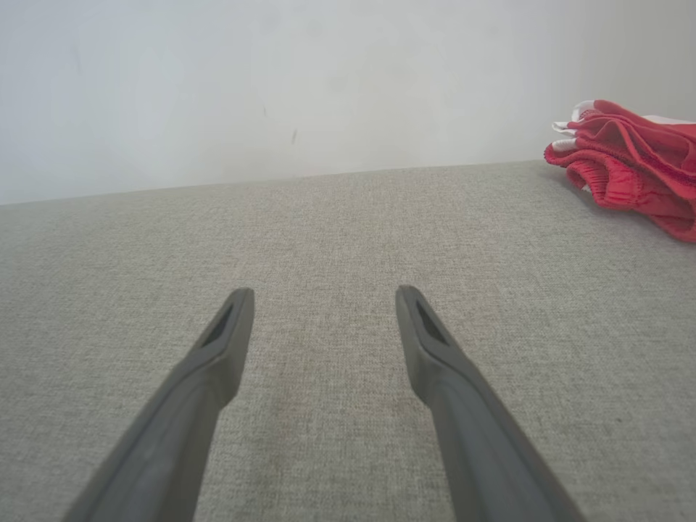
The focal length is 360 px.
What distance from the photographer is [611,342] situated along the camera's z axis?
147mm

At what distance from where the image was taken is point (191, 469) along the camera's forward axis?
63mm

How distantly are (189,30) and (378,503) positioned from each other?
528mm

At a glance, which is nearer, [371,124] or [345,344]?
[345,344]

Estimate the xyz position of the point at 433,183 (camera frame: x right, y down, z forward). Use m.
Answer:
(0.072, -0.065, 0.303)

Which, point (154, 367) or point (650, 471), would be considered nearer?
point (650, 471)

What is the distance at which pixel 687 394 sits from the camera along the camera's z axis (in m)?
0.126

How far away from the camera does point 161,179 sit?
53.6cm

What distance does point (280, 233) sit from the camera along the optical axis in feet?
0.802

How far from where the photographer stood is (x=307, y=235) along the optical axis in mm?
237

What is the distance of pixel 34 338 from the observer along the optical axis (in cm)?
17.5

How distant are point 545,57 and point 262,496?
1.706 ft

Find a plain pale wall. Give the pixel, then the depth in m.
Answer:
[200,87], 0.469 m

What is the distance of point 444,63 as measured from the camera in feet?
1.444

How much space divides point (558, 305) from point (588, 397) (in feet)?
0.163

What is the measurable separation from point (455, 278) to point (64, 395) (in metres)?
0.194

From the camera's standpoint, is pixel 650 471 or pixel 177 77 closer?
pixel 650 471

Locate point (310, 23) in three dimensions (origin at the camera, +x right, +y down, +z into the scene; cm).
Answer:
(-4.3, -27.8, 42.8)
